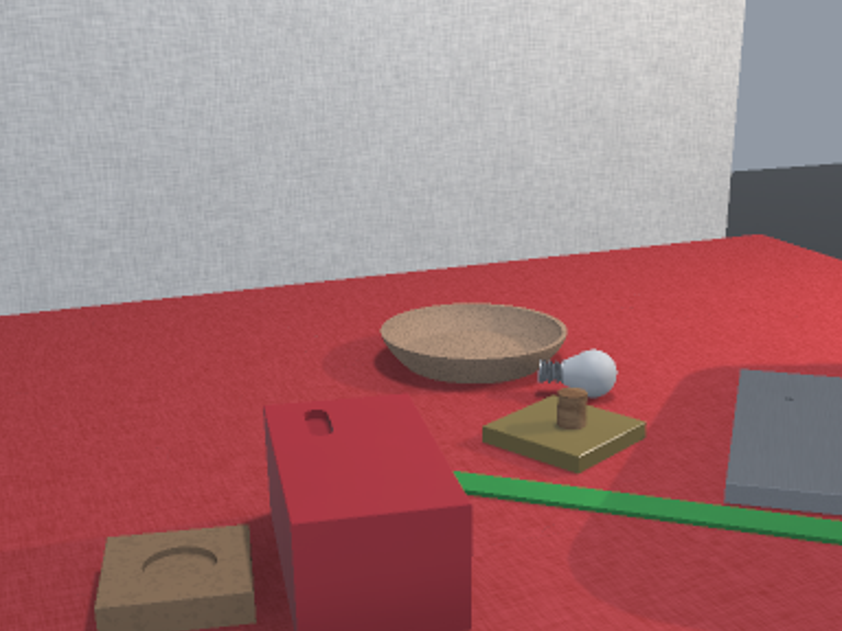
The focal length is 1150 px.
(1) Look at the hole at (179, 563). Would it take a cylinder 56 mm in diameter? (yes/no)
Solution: No
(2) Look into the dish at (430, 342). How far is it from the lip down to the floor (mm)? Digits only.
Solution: 18
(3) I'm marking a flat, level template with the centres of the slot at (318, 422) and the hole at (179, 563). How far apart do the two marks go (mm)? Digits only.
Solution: 86
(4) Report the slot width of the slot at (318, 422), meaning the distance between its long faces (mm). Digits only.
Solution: 12
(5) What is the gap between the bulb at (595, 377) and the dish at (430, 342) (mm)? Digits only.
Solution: 11
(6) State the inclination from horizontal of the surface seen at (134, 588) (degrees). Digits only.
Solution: 1
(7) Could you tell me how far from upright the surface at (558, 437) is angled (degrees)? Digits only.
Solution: 86
